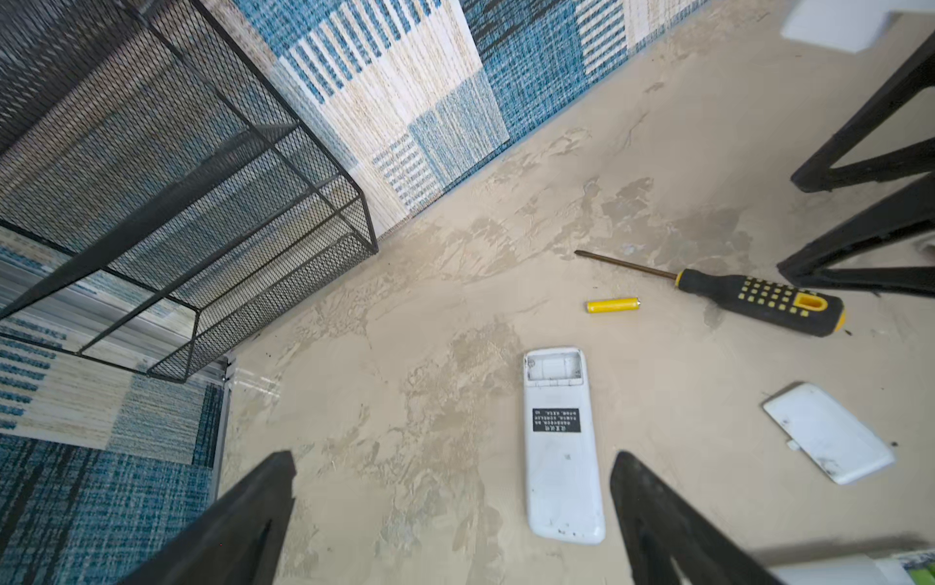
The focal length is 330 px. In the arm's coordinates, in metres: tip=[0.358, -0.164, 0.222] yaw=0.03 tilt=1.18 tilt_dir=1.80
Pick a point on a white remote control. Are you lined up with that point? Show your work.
White remote control: pixel (563, 478)
Spot straight below the gripper: (566, 520)
Error right in the picture: about 0.003 m
Error up in the picture: about 0.024 m
Picture right, in the arm's axes = (cos(yaw), sin(yaw)) = (cos(0.03), sin(0.03)) = (1.000, 0.030)
Picture up, in the arm's axes = (-sin(yaw), cos(yaw)) = (-0.030, 1.000)
Move = error right * picture right + error up * picture up = 0.003 * (1.000, 0.030) + 0.024 * (-0.030, 1.000) = (0.002, 0.024) m
New position = tip + move = (0.358, -0.164) + (0.002, 0.024) = (0.360, -0.140) m
Distance to move = sqrt(0.002^2 + 0.024^2) = 0.024 m
Lined up (within 0.02 m)? 0.024 >= 0.02, so no
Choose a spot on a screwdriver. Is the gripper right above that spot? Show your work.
Screwdriver: pixel (806, 311)
Spot straight below the gripper: (566, 520)
Error right in the picture: about 0.184 m
Error up in the picture: about 0.101 m
Picture right, in the arm's axes = (cos(yaw), sin(yaw)) = (cos(0.03), sin(0.03)) = (1.000, 0.030)
Picture up, in the arm's axes = (-sin(yaw), cos(yaw)) = (-0.030, 1.000)
Move = error right * picture right + error up * picture up = 0.184 * (1.000, 0.030) + 0.101 * (-0.030, 1.000) = (0.181, 0.107) m
New position = tip + move = (0.358, -0.164) + (0.181, 0.107) = (0.539, -0.057) m
Distance to move = sqrt(0.181^2 + 0.107^2) = 0.210 m
Lined up (within 0.02 m)? 0.210 >= 0.02, so no
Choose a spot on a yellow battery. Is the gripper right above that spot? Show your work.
Yellow battery: pixel (615, 305)
Spot straight below the gripper: (566, 520)
Error right in the picture: about 0.076 m
Error up in the picture: about 0.149 m
Picture right, in the arm's axes = (cos(yaw), sin(yaw)) = (cos(0.03), sin(0.03)) = (1.000, 0.030)
Picture up, in the arm's axes = (-sin(yaw), cos(yaw)) = (-0.030, 1.000)
Move = error right * picture right + error up * picture up = 0.076 * (1.000, 0.030) + 0.149 * (-0.030, 1.000) = (0.072, 0.151) m
New position = tip + move = (0.358, -0.164) + (0.072, 0.151) = (0.430, -0.013) m
Distance to move = sqrt(0.072^2 + 0.151^2) = 0.167 m
Lined up (within 0.02 m)? 0.167 >= 0.02, so no
